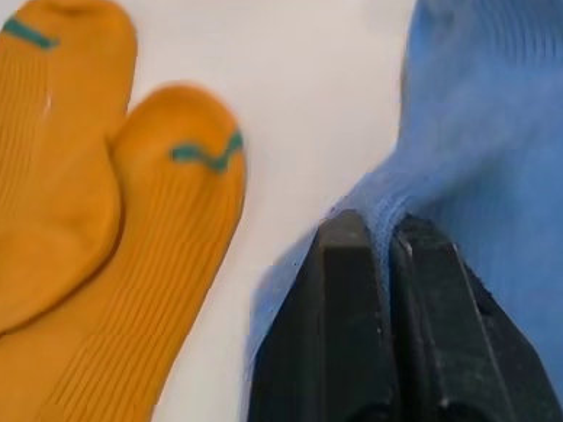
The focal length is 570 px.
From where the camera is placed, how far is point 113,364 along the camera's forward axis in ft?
0.622

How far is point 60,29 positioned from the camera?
322 millimetres

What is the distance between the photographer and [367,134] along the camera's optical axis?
22.8 centimetres

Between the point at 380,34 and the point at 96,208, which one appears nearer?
the point at 96,208

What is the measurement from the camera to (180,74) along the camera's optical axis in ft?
0.928

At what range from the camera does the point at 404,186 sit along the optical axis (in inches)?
4.03

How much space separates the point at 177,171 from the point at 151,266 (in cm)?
4.0

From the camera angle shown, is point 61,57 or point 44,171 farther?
point 61,57

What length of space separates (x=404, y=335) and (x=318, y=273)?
1.3cm

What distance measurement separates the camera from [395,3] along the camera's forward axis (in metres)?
0.276

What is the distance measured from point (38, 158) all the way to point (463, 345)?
0.753 ft

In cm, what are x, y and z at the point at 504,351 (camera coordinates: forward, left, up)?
(6.4, -2.5, -1.6)

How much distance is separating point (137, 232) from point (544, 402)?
17.9 centimetres

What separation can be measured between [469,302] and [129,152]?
196 millimetres

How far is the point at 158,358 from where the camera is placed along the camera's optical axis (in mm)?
188

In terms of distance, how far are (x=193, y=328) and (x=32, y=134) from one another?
132mm

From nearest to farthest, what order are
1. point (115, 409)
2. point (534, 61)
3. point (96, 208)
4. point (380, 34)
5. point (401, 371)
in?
point (401, 371) → point (534, 61) → point (115, 409) → point (96, 208) → point (380, 34)

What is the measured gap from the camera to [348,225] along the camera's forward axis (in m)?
0.083

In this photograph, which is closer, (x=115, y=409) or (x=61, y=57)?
(x=115, y=409)

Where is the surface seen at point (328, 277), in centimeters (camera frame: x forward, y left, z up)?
(7.2, -0.6, -0.8)

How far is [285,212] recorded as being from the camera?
0.214 metres

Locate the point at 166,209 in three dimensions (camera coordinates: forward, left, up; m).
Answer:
(0.220, 0.043, 0.001)

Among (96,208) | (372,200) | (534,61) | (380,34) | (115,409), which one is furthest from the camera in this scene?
(380,34)
